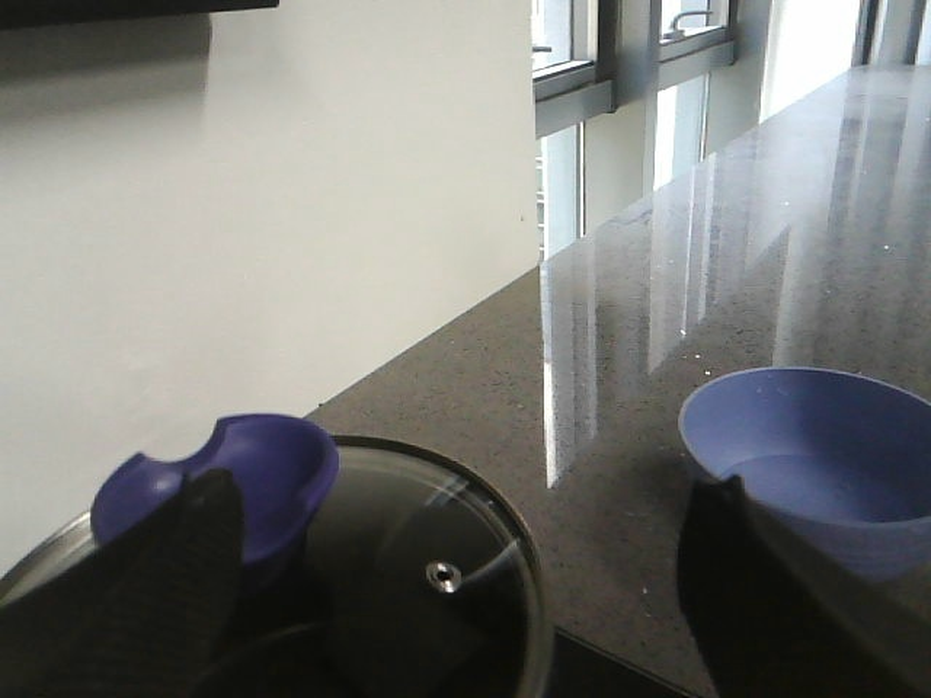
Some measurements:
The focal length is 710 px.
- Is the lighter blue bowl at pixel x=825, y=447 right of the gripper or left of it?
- Right.
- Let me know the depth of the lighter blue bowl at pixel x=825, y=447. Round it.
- 44 centimetres.
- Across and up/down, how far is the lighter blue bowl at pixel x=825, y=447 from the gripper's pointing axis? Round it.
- Right: 22 centimetres, down: 15 centimetres.
